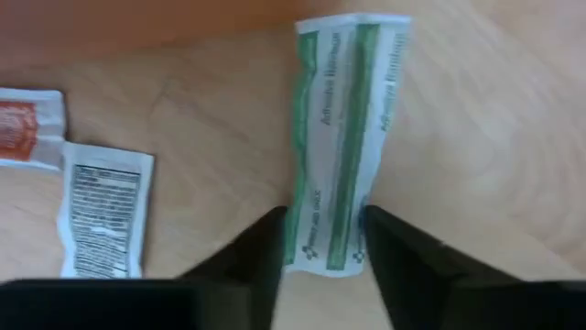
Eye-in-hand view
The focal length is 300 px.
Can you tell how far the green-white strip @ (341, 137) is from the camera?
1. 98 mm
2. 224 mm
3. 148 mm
1. 98 mm

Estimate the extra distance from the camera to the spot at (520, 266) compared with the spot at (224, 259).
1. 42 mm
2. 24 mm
1. 42 mm

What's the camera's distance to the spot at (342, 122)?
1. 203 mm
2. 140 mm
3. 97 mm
3. 97 mm

